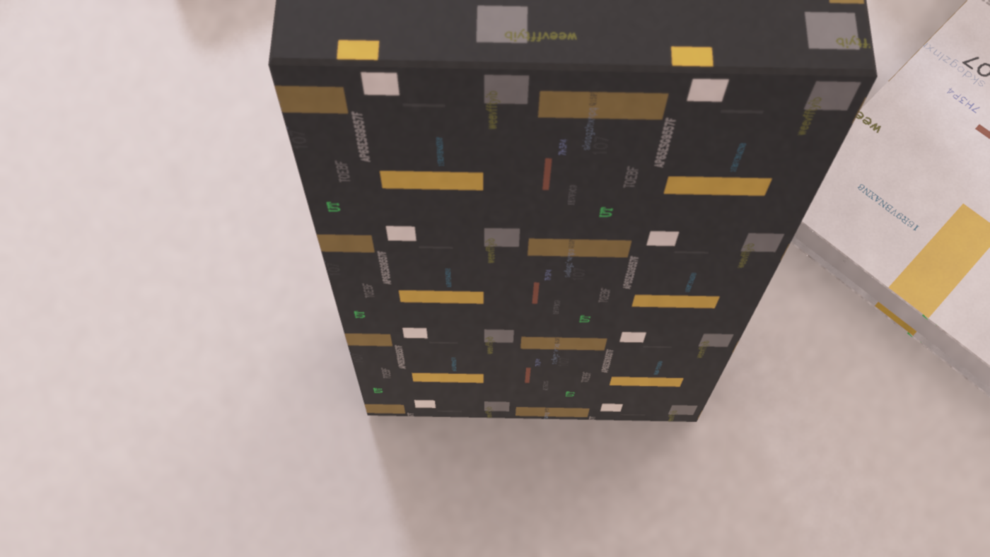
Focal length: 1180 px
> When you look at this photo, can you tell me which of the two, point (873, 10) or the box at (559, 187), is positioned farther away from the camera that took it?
point (873, 10)
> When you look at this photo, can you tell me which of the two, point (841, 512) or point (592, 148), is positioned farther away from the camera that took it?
point (841, 512)
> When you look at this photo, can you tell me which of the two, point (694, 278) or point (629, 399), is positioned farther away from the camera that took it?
point (629, 399)
